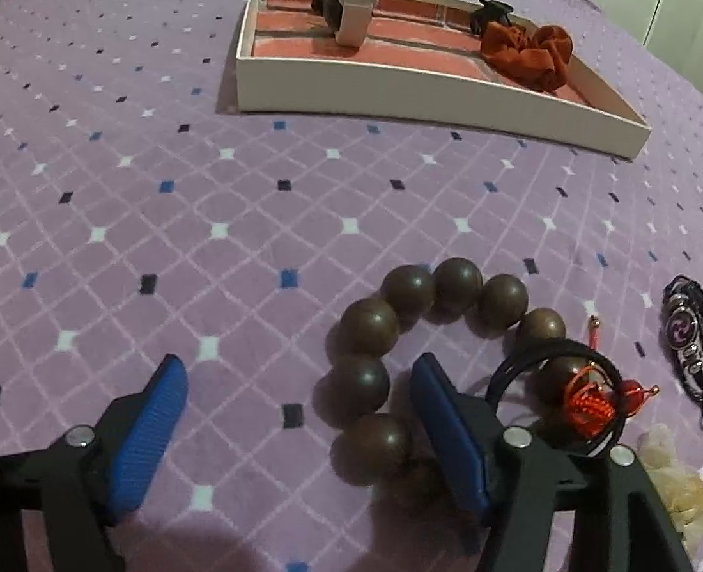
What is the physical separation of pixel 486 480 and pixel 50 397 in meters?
0.128

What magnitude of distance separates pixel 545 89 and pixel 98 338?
0.387m

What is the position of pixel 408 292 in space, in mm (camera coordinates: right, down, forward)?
(19, 2, 131)

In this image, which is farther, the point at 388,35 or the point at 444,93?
the point at 388,35

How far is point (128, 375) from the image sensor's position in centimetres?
11.1

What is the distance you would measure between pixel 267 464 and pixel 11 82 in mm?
370

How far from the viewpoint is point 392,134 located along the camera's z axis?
0.210 metres

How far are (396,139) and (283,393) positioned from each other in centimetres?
15.2

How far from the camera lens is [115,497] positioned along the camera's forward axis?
59 millimetres

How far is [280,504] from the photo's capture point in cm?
10.0

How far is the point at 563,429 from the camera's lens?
110mm

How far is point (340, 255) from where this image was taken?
0.153 m

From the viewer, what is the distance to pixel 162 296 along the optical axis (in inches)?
5.09

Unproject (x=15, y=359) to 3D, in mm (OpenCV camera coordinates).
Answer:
(-118, 30, 101)

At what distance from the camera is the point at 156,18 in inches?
11.75

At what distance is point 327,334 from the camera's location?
5.26 inches

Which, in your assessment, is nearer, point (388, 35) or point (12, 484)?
point (12, 484)

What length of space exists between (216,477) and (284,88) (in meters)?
0.190

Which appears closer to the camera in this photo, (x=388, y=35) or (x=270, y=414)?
(x=270, y=414)

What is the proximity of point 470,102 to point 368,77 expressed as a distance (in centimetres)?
6.7

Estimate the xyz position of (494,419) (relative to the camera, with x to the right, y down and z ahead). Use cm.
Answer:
(3.5, 3.2, 8.6)

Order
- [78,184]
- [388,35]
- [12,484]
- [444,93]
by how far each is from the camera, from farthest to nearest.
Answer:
[388,35]
[444,93]
[78,184]
[12,484]

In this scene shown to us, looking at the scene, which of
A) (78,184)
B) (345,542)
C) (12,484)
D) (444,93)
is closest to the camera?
(12,484)
